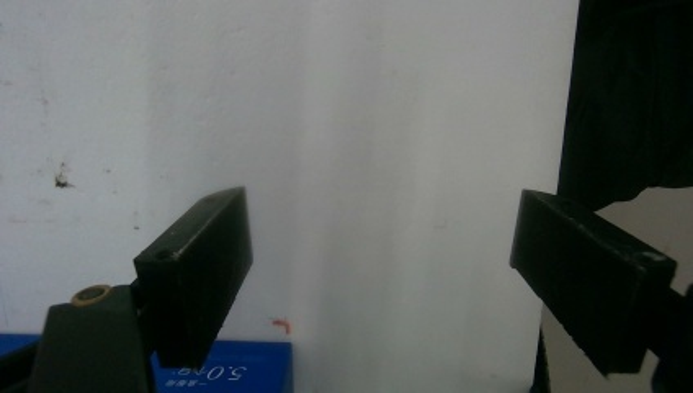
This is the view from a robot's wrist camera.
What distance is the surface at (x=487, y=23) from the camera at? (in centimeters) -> Close to 17.0 centimeters.
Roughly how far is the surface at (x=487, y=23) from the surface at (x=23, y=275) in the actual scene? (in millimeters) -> Best guess: 272 millimeters.
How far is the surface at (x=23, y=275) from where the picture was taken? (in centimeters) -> I'd estimate 18.9 centimeters.
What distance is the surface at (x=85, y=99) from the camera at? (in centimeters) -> Close to 17.3 centimeters.
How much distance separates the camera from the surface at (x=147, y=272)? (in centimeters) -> Close to 6.6 centimeters.
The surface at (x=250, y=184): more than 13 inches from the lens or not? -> no
